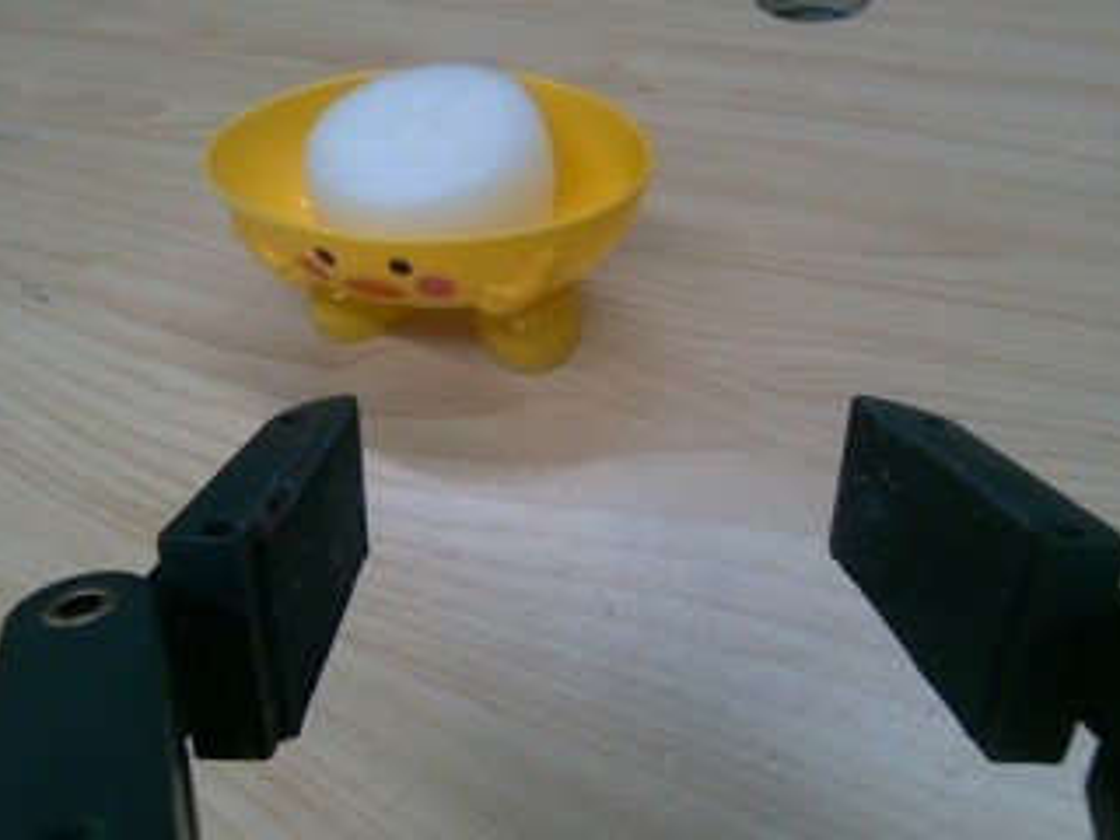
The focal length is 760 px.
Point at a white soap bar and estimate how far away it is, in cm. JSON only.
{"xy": [432, 148], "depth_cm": 18.6}
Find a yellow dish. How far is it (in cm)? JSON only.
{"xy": [435, 264], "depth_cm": 18.2}
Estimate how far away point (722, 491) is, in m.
0.193
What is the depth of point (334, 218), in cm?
19.1
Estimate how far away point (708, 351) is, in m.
0.221
